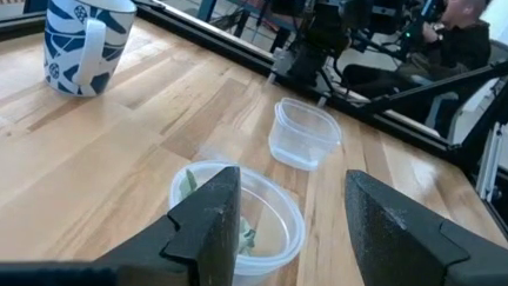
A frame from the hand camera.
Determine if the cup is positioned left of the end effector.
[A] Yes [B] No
A

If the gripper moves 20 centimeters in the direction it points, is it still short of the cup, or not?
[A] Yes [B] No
A

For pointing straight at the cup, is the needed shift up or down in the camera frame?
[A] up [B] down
A

